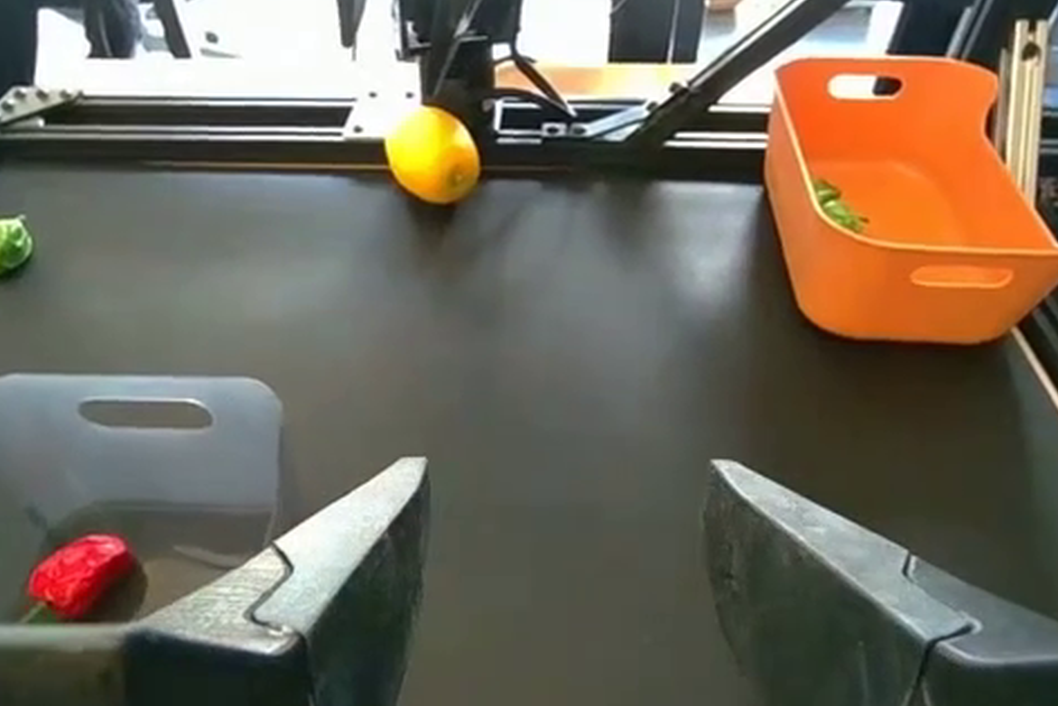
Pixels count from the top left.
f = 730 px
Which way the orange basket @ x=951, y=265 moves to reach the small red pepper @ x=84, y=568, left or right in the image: left.
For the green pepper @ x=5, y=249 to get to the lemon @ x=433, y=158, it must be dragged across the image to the right.
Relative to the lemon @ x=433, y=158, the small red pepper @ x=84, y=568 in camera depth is closer.
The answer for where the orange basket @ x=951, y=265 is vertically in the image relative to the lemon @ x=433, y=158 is down.
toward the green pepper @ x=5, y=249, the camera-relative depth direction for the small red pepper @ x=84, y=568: farther
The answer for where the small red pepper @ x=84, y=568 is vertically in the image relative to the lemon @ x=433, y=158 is down.
